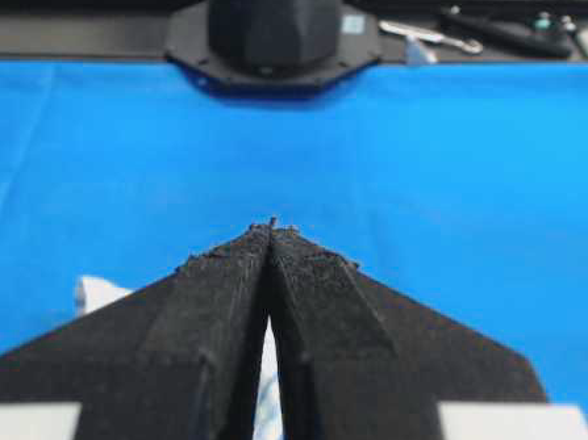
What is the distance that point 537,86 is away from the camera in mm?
791

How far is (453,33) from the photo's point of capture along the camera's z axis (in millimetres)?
912

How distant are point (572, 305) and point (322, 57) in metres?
0.353

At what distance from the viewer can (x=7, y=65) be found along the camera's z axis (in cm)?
79.2

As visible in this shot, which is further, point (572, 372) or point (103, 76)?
point (103, 76)

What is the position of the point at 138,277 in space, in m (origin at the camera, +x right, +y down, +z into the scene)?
(-0.104, 0.039, 0.555)

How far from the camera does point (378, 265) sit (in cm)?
57.7

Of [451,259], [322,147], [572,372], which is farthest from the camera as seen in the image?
[322,147]

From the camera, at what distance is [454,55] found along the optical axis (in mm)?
861

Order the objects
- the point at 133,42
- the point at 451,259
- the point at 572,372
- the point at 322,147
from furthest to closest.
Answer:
the point at 133,42, the point at 322,147, the point at 451,259, the point at 572,372

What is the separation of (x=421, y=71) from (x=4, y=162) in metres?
0.392

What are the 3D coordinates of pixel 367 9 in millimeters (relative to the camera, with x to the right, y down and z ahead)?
(83, -238, 950)

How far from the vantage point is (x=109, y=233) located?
592 mm

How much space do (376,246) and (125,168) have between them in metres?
0.212

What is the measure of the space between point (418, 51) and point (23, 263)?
43.8 cm

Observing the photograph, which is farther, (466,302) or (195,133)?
(195,133)

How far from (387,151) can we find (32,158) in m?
0.290

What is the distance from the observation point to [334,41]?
800 millimetres

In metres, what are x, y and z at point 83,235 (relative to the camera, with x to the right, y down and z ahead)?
(-0.149, 0.011, 0.589)

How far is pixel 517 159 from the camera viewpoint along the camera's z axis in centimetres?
69.1

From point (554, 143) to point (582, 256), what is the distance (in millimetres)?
153

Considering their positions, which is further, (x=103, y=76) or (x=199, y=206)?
(x=103, y=76)

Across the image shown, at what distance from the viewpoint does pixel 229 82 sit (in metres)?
0.752
